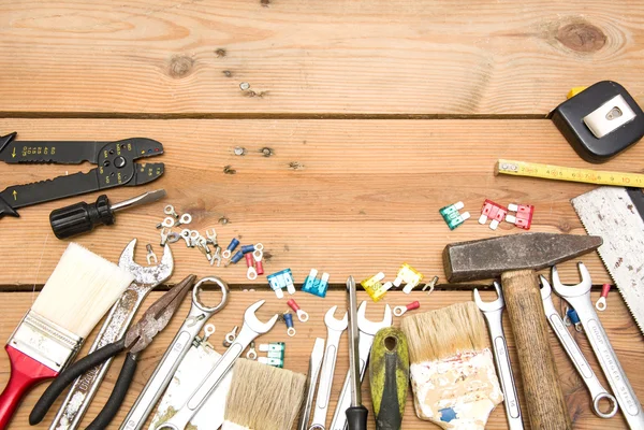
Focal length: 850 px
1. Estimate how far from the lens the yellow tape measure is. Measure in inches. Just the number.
27.3
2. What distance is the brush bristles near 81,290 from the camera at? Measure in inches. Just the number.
26.0
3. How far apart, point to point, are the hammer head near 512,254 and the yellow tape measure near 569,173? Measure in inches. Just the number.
3.6
